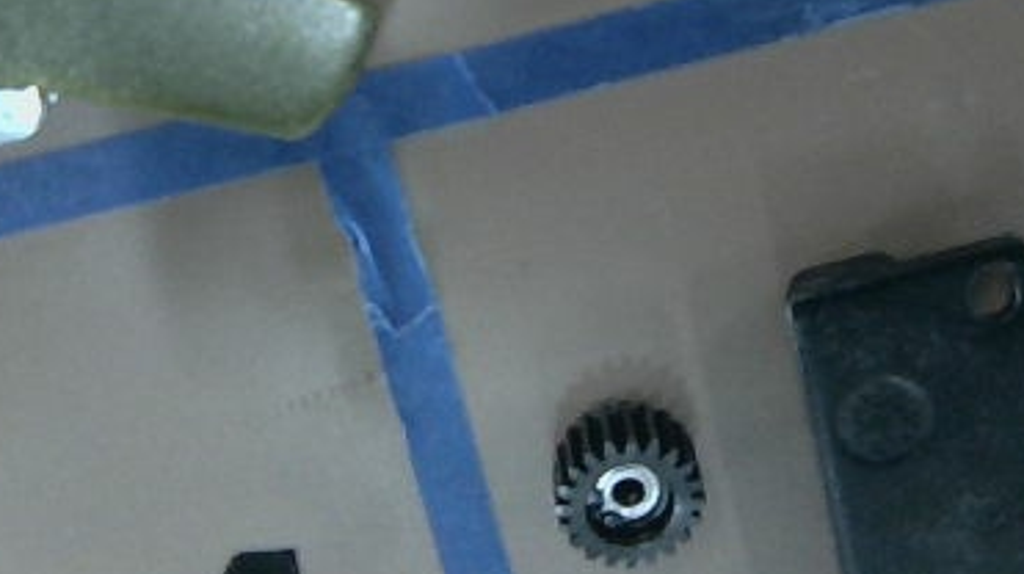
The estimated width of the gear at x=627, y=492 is 21 mm.
